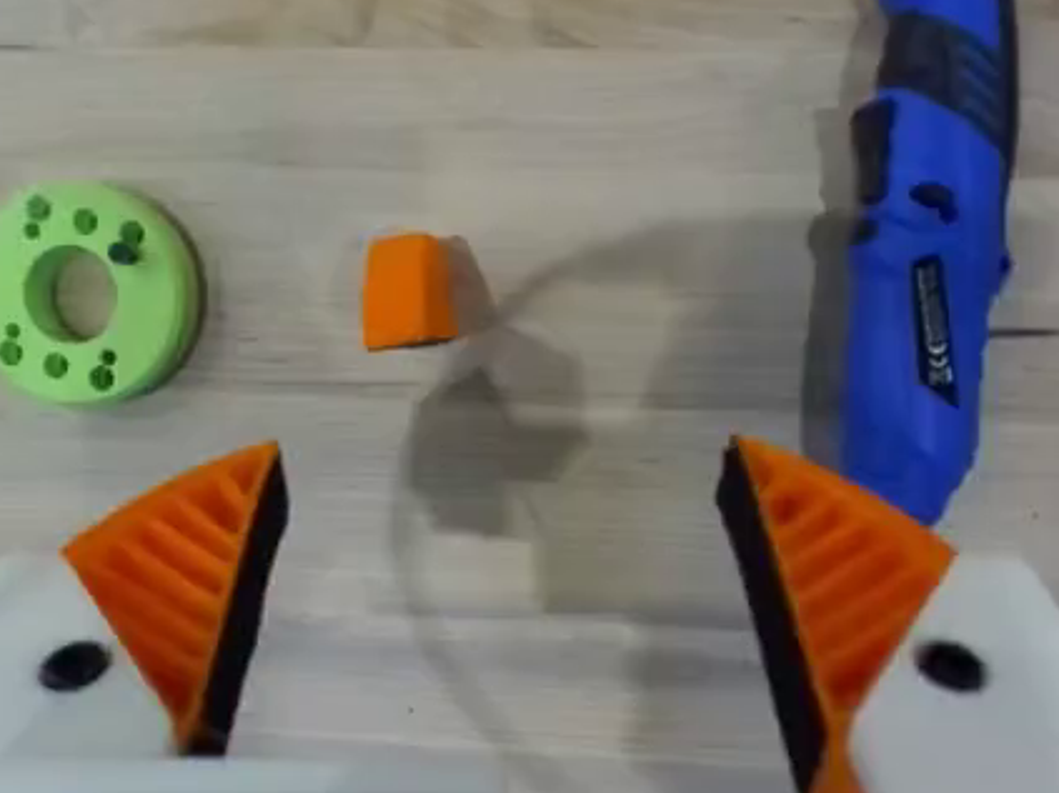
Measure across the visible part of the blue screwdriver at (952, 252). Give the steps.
Physical size ≈ 5.3 cm
Opposite edges: (851, 240), (1010, 260)
Apparent size = √((1010 - 851)² + (260 - 240)²) = 160 px
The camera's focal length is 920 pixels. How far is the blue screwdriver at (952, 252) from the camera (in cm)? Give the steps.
Distance from the camera = focal length × physical size / apparent size = 920 × 5.3 / 160 = 30.5 cm
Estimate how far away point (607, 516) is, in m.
0.369
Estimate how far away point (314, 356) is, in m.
0.372
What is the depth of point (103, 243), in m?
0.352
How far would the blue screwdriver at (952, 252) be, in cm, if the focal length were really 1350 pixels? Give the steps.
Distance from the camera = focal length × physical size / apparent size = 1350 × 5.3 / 160 = 44.7 cm
